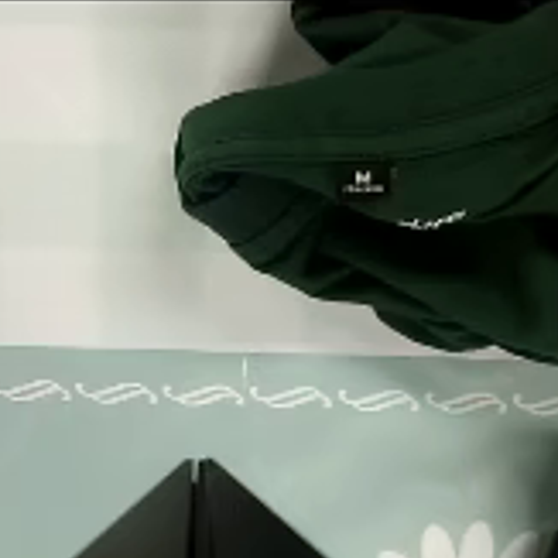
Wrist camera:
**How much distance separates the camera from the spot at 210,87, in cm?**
30.2 cm.

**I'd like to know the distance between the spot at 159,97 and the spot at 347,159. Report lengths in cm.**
9.9 cm.

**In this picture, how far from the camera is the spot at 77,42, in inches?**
11.5 in.

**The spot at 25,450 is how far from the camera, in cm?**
32.6 cm.

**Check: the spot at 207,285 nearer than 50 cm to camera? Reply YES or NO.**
YES.

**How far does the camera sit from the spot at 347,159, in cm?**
23.4 cm.

